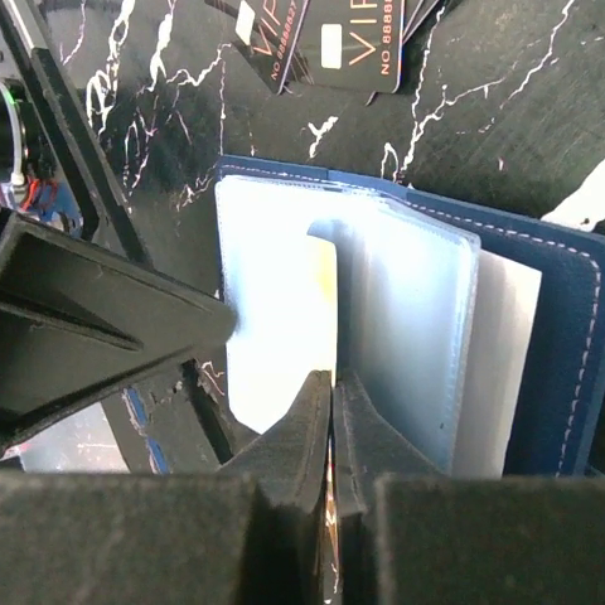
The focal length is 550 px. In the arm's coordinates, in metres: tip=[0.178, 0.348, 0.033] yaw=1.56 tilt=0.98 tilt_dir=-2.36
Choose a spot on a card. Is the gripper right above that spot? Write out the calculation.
Card: at (507, 282)
Spot straight below the gripper: (387, 358)
Error right in the image ≈ 0.049 m
Error up in the image ≈ 0.034 m
Image right, in the arm's axes = (cos(yaw), sin(yaw)) = (cos(1.56), sin(1.56)) = (0.011, 1.000)
Image up, in the arm's axes = (-sin(yaw), cos(yaw)) = (-1.000, 0.011)
Move = error right * image right + error up * image up = 0.049 * (0.011, 1.000) + 0.034 * (-1.000, 0.011) = (-0.033, 0.049) m
New position = tip + move = (0.178, 0.348) + (-0.033, 0.049) = (0.145, 0.397) m
Distance to move = sqrt((-0.033)^2 + 0.049^2) = 0.059 m
Lined up (within 0.02 m)? 0.059 >= 0.02, so no
